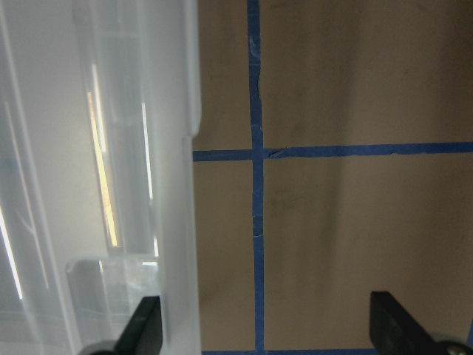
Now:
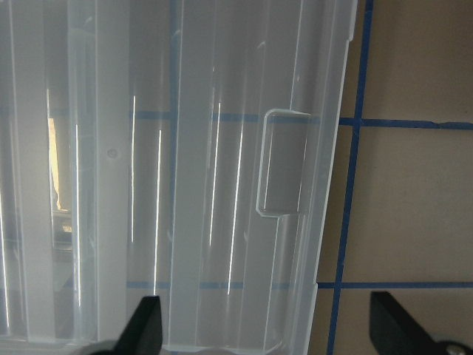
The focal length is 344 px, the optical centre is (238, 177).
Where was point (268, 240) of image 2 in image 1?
hidden
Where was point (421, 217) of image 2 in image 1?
out of view
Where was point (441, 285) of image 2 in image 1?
out of view
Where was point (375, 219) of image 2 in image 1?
out of view
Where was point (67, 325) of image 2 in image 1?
out of view
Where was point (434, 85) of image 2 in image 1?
out of view
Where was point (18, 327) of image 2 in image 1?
out of view
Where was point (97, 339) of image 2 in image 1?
out of view
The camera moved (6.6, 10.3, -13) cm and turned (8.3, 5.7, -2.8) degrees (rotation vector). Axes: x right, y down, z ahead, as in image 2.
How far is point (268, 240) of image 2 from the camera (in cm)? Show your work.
Match in image 1: hidden, so can't triangulate
Depth ≈ 48.8 cm
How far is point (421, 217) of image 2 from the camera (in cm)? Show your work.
Match in image 1: out of view, so can't triangulate
Depth ≈ 49.5 cm
